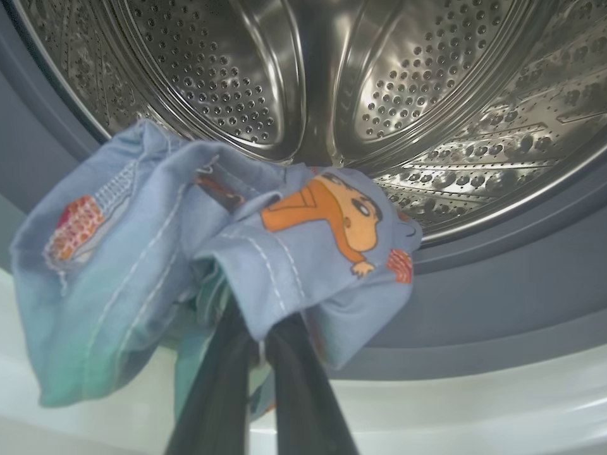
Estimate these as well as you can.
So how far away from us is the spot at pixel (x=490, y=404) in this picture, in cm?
About 18.3 centimetres
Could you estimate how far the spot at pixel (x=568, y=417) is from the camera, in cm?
About 17.7 centimetres
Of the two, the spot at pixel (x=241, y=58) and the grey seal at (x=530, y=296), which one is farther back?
The spot at pixel (x=241, y=58)
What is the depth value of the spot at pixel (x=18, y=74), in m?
About 0.120 metres
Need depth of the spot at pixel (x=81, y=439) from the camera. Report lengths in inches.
About 5.9 inches
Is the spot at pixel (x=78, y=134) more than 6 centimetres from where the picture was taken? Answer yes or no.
Yes
